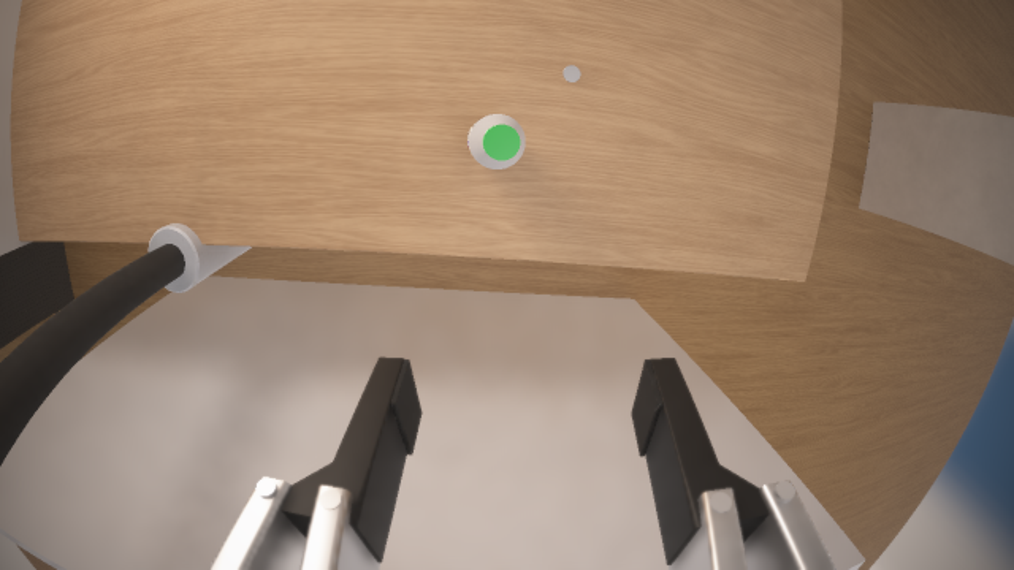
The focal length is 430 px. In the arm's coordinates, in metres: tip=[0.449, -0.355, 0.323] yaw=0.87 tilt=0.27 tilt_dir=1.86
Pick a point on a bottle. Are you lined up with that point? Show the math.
Bottle: pixel (496, 141)
Where the gripper would land: (473, 192)
Offset right in the image ≈ 0.016 m
Offset up in the image ≈ 0.059 m
Image right, in the arm's axes = (cos(yaw), sin(yaw)) = (cos(0.87), sin(0.87)) = (0.645, 0.764)
Image up, in the arm's axes = (-sin(yaw), cos(yaw)) = (-0.764, 0.645)
Move = offset right · image right + offset up · image up = 0.016 · (0.645, 0.764) + 0.059 · (-0.764, 0.645) = (-0.035, 0.050) m
Target = tip + move = (0.449, -0.355) + (-0.035, 0.050) = (0.414, -0.305) m
Length of the move = √((-0.035)² + 0.050²) = 0.061 m
Lined up (within 0.02 m)? 0.061 ≥ 0.02, so no
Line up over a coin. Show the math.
Coin: pixel (571, 73)
Where the gripper would land: (473, 192)
Offset right in the image ≈ 0.111 m
Offset up in the image ≈ 0.135 m
Image right, in the arm's axes = (cos(yaw), sin(yaw)) = (cos(0.87), sin(0.87)) = (0.645, 0.764)
Image up, in the arm's axes = (-sin(yaw), cos(yaw)) = (-0.764, 0.645)
Move = offset right · image right + offset up · image up = 0.111 · (0.645, 0.764) + 0.135 · (-0.764, 0.645) = (-0.032, 0.172) m
Target = tip + move = (0.449, -0.355) + (-0.032, 0.172) = (0.417, -0.183) m
Length of the move = √((-0.032)² + 0.172²) = 0.175 m
Lined up to begin with (within 0.02 m)? 0.175 ≥ 0.02, so no
